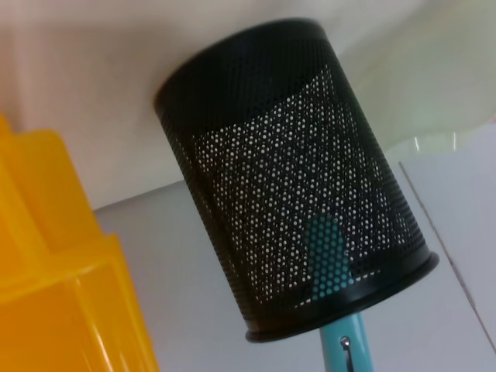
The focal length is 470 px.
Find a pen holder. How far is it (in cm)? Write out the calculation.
Pixel: (294, 194)
Edge pixels: (215, 44), (350, 314)
Apparent size = sqrt((350 - 215)**2 + (314 - 44)**2) = 302 px
Real size ~ 10.4 cm
Depth = focal length * real size / apparent size = 470 * 10.4 / 302 = 16.2 cm
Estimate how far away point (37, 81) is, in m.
0.14
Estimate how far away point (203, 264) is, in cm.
35.4
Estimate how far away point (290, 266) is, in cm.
16.0
